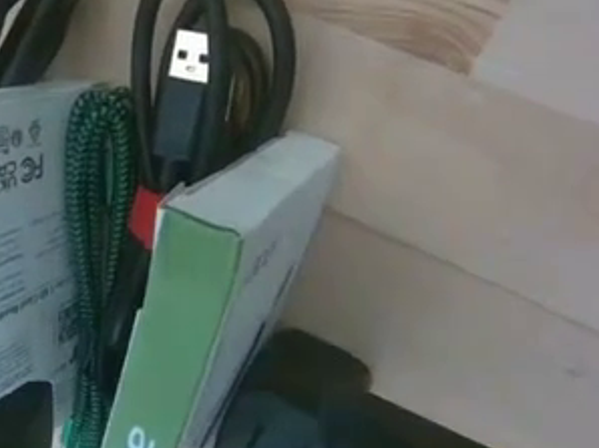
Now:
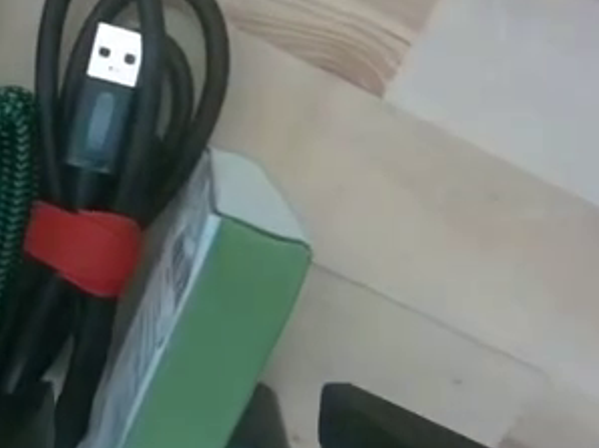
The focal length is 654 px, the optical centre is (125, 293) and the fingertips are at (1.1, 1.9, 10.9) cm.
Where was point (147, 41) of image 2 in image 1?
[214, 42]
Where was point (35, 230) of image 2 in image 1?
[136, 209]
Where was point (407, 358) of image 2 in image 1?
[509, 344]
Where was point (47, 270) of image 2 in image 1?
[140, 243]
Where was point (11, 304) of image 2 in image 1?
[119, 271]
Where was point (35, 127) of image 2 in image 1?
[132, 123]
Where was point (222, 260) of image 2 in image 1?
[168, 247]
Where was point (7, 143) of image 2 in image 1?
[110, 137]
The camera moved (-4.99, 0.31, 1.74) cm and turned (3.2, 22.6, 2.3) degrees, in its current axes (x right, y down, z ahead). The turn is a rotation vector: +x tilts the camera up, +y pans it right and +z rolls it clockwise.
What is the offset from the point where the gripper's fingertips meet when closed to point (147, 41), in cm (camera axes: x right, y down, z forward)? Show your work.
Match in image 1: (214, 42)
Lens distortion: small
Without the rotation = (214, 42) rotated by (-3.2, -22.6, -2.3) degrees = (-57, 79)
Disparity in x = -57 - 147 = -204 px
Pixels from centre = -57 - 125 = -182 px
Depth = (focal length · move right - pixels from centre · move ahead) / disparity = (654 · (-4.99) - (-182) · 1.74) / (-204) = (-3263.46 - (-316.68)) / (-204) = -2946.78 / (-204) = 14.4 cm
Right of the camera = (x - centre x) · depth / focal length = (147 - 125) · 14.4 / 654 = 0.5 cm
Down from the camera = (y - centre y) · depth / focal length = (41 - 293) · 14.4 / 654 = -5.5 cm
From the fingertips = (right, down, depth) - fingertips = (0.5, -5.5, 14.4) - (1.1, 1.9, 10.9) = (-0.6, -7.4, 3.5) cm
Is that point where the fingertips would close? no
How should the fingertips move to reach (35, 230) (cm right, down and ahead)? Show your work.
Match in image 1: (136, 209)
Lens distortion: small
Without the rotation = (136, 209) rotated by (-3.2, -22.6, -2.3) degrees = (-137, 246)
Disparity in x = -137 - 35 = -172 px
Pixels from centre = -137 - 125 = -262 px
Depth = (focal length · move right - pixels from centre · move ahead) / disparity = (654 · (-4.99) - (-262) · 1.74) / (-172) = (-3263.46 - (-455.88)) / (-172) = -2807.58 / (-172) = 16.3 cm
Right of the camera = (x - centre x) · depth / focal length = (35 - 125) · 16.3 / 654 = -2.2 cm
Down from the camera = (y - centre y) · depth / focal length = (230 - 293) · 16.3 / 654 = -1.6 cm
From the fingertips = (right, down, depth) - fingertips = (-2.2, -1.6, 16.3) - (1.1, 1.9, 10.9) = (-3.3, -3.5, 5.4) cm
Is that point where the fingertips would close? no
